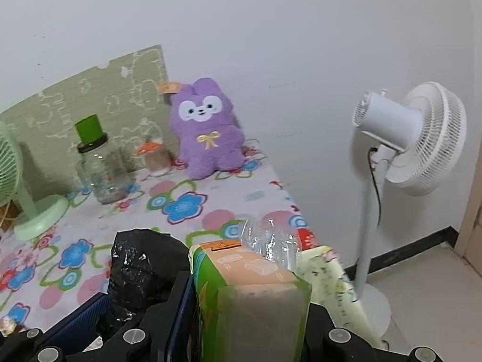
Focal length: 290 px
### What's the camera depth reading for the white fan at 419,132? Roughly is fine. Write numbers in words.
Five hundred fifty-one millimetres

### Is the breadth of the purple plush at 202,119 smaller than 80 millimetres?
No

